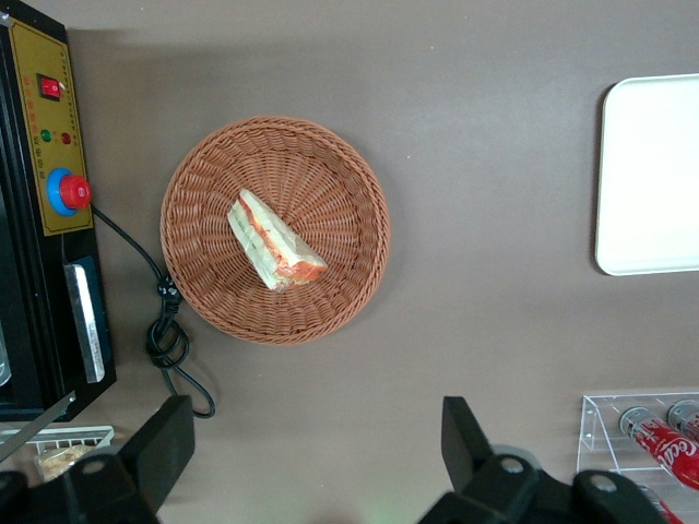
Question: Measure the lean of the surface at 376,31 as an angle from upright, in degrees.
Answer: 90°

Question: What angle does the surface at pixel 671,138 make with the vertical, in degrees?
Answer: 89°

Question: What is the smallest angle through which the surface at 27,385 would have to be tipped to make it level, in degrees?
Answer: 7°

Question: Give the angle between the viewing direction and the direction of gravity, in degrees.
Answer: 11°

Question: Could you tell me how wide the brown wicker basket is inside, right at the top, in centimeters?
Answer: 27.4 centimeters

